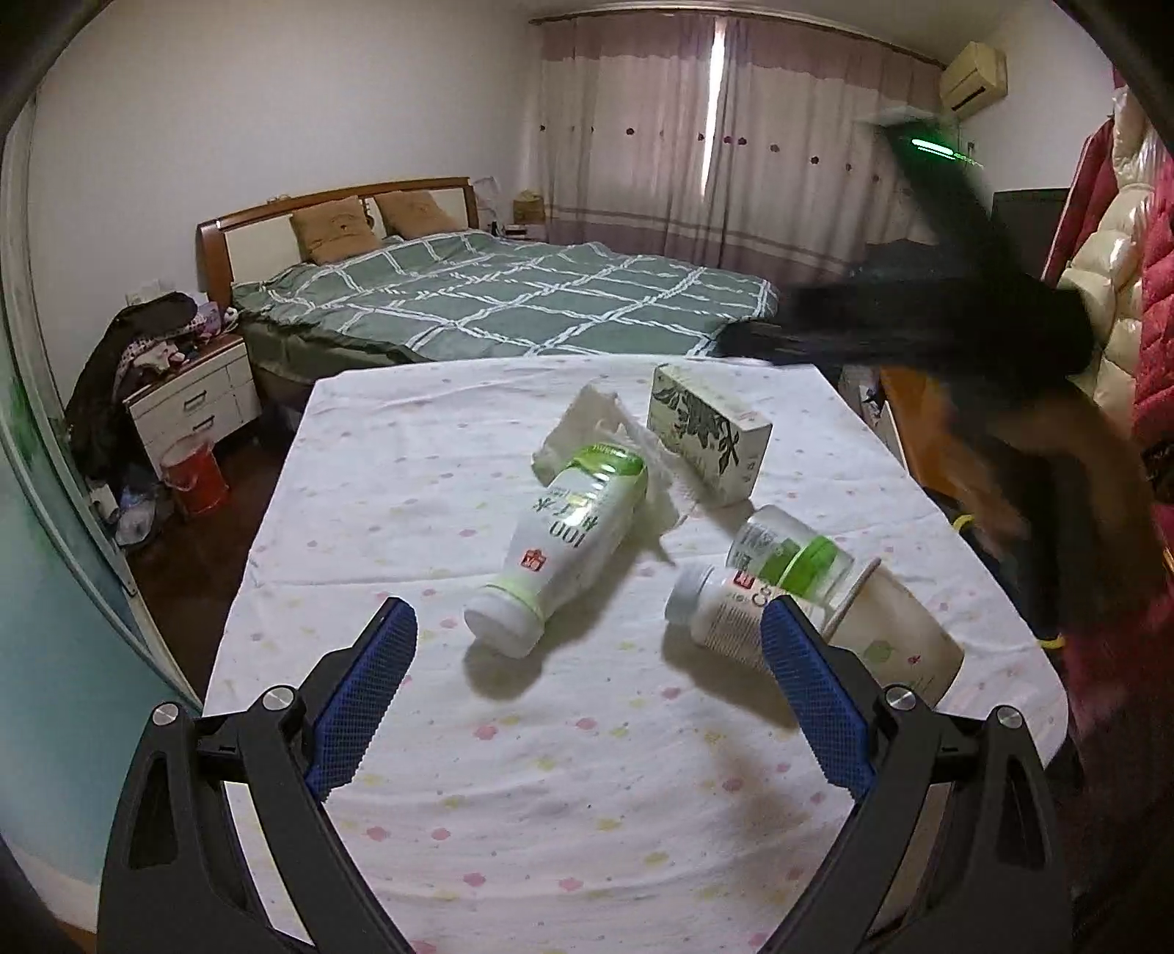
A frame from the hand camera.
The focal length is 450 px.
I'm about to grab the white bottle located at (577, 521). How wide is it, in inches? 2.1 in
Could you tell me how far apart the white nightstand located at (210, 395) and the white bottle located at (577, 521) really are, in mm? 1820 mm
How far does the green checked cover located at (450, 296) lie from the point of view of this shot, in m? 1.428 m
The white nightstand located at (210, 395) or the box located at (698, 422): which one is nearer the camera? the box
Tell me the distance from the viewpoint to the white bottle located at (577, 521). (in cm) 24.6 cm
